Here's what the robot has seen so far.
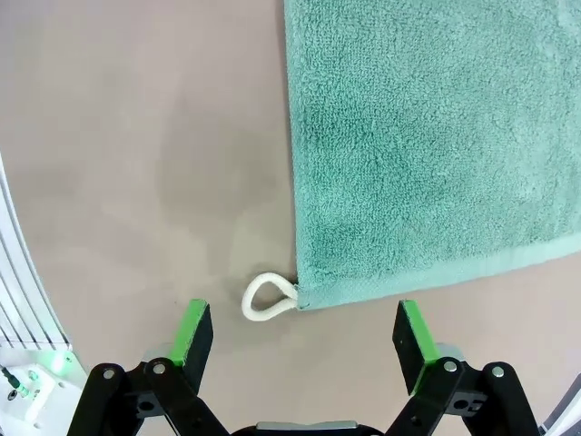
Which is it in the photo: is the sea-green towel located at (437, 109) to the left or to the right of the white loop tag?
right
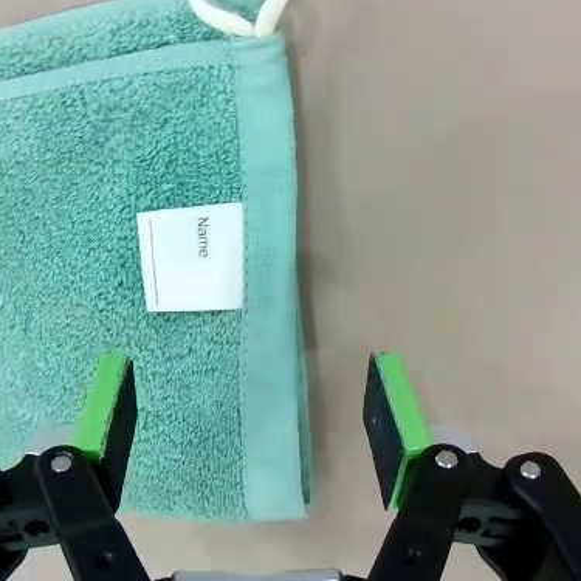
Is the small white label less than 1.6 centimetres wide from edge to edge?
no
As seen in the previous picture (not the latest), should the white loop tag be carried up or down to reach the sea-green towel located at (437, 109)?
up
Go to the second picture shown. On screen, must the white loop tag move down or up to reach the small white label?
down
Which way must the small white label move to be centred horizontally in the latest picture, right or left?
right
